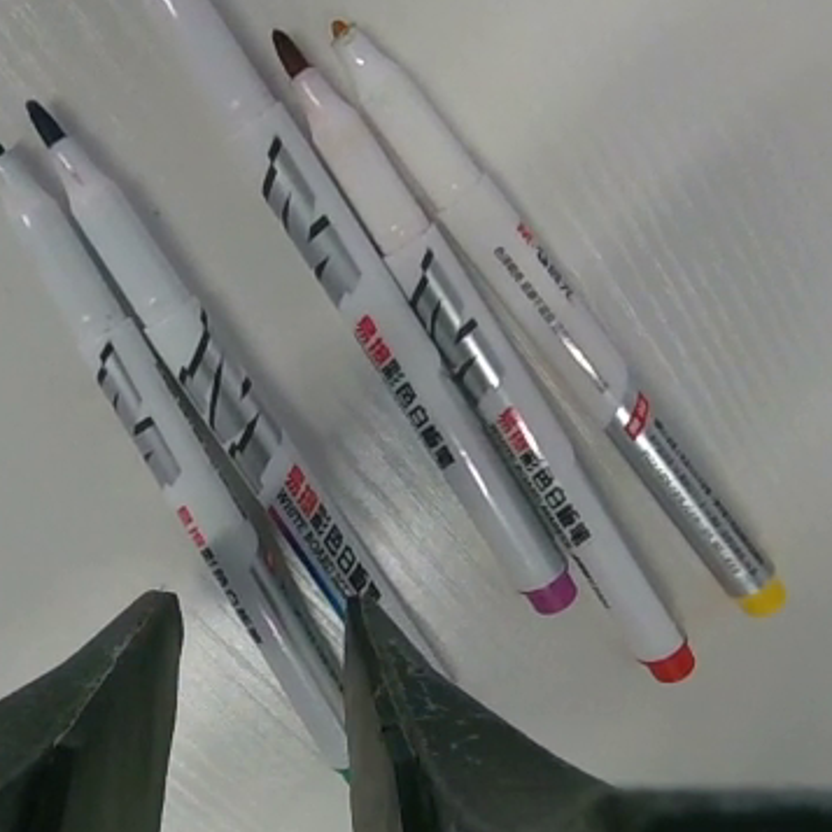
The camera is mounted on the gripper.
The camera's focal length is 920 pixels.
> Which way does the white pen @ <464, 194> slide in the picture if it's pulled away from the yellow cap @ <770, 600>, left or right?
Left.
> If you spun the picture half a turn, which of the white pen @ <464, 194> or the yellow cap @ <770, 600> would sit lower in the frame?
The white pen.
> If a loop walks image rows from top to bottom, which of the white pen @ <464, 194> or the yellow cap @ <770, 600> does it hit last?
The yellow cap.
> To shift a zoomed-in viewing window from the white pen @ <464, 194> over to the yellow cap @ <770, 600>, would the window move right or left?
Right.
